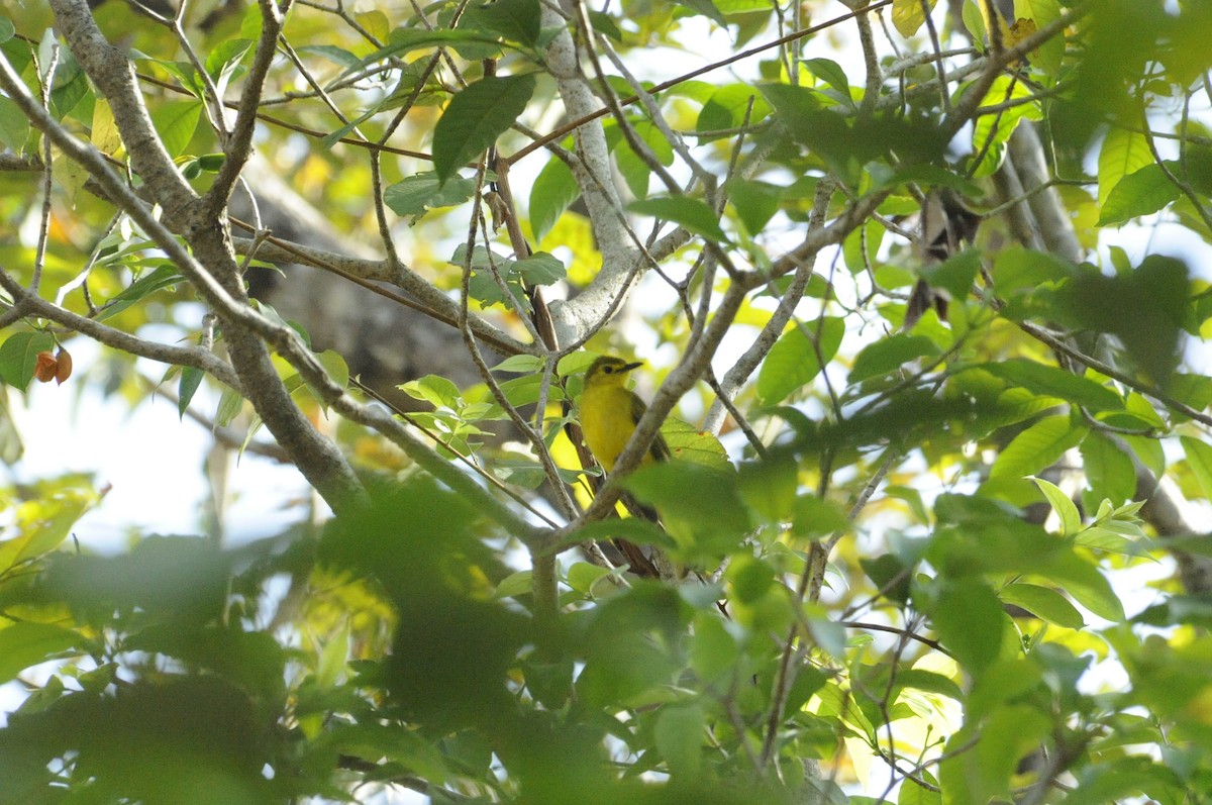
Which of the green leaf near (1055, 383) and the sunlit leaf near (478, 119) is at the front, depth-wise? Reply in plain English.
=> The green leaf is in front.
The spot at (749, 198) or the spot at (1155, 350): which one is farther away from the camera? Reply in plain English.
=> The spot at (749, 198) lies farther out.
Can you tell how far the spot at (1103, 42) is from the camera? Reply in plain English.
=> Its depth is about 66.8 centimeters.
